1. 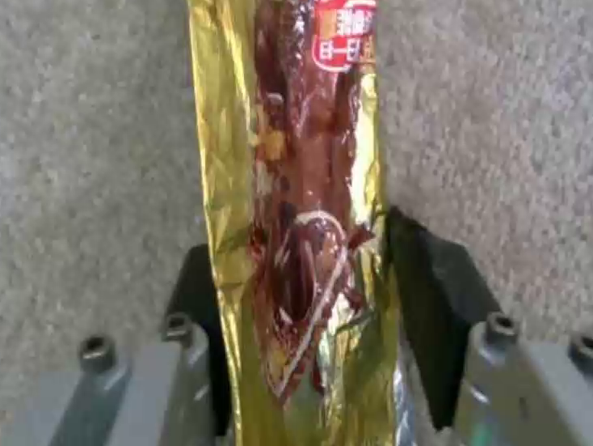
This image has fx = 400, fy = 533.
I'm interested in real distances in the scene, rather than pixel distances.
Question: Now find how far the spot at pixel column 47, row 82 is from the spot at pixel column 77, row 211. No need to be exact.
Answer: 3 cm

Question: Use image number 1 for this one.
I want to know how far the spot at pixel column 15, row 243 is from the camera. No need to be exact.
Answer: 10 cm

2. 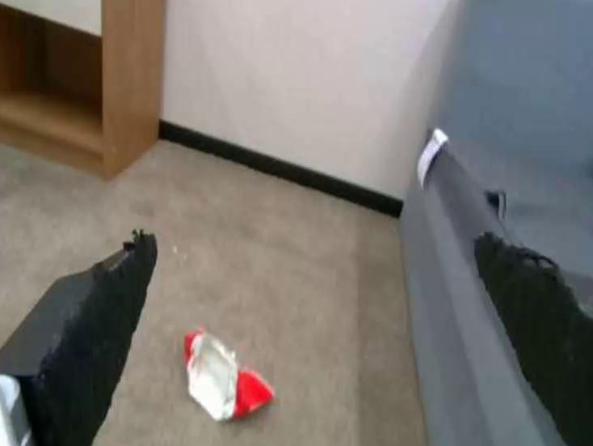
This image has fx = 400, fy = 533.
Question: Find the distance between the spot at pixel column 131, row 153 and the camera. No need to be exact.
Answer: 112 cm

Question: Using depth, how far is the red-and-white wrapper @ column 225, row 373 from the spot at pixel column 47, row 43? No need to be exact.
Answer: 112 cm

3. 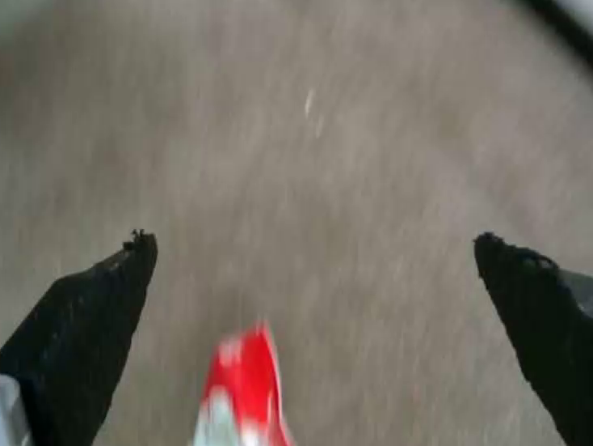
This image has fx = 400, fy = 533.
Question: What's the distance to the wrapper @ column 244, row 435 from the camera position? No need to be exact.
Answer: 25 cm

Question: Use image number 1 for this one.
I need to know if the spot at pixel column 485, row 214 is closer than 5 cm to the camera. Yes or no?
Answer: no

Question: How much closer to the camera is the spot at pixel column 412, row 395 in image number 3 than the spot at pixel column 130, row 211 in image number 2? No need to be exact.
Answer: 59 cm

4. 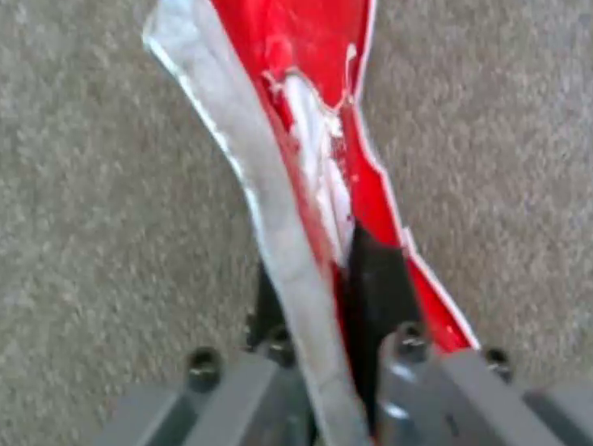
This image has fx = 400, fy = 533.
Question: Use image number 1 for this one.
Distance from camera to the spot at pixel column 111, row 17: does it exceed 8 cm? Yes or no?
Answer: yes

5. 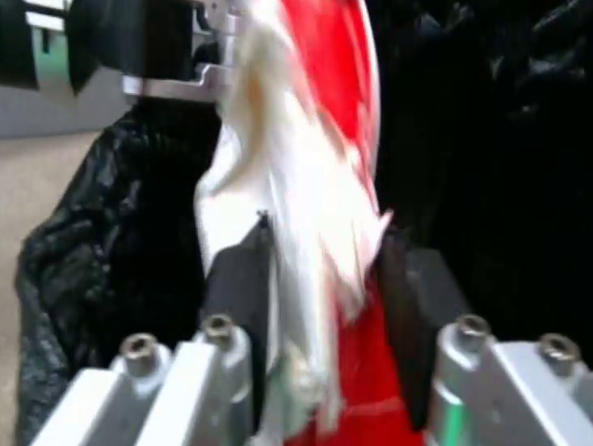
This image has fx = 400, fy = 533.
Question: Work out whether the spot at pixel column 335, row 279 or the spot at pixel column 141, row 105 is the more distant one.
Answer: the spot at pixel column 141, row 105

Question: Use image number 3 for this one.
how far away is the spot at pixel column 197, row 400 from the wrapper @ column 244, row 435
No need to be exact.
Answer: 7 cm

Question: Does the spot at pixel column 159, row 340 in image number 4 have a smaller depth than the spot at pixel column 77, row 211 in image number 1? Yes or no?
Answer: no

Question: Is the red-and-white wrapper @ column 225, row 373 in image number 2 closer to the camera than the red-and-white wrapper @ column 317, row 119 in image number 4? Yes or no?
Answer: no

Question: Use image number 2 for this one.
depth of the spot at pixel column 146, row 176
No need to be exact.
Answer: 110 cm

